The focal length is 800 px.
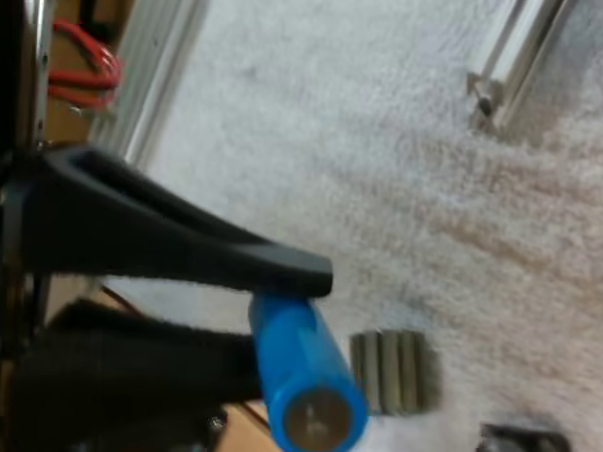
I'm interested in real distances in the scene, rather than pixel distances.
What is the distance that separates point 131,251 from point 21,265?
0.023 m

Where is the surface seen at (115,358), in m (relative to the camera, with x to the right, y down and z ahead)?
(-0.043, 0.031, 0.184)

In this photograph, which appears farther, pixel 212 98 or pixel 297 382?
pixel 212 98

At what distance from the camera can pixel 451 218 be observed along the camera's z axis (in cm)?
43.6

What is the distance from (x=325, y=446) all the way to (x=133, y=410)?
0.054 metres

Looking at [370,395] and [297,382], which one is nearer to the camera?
[297,382]

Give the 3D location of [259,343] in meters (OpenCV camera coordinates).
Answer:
(-0.009, 0.026, 0.177)

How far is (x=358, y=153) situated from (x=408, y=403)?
0.167 m

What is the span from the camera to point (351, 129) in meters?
0.509

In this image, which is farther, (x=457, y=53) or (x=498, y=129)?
(x=457, y=53)

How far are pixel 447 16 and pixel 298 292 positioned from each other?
325mm

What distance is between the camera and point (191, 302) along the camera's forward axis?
23.12 inches

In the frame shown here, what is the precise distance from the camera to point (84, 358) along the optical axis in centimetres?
18.2

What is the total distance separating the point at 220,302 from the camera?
56.3 centimetres

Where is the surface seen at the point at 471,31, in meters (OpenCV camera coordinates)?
(0.095, -0.108, 0.459)

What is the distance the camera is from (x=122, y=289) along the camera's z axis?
26.07 inches

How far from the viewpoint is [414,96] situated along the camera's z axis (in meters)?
0.477

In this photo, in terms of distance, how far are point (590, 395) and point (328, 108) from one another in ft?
0.831

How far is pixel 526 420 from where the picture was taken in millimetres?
379

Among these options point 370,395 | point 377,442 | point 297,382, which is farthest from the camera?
point 377,442

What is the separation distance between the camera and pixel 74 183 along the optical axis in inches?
6.80

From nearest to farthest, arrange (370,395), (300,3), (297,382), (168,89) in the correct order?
1. (297,382)
2. (370,395)
3. (300,3)
4. (168,89)

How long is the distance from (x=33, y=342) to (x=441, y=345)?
10.97 inches
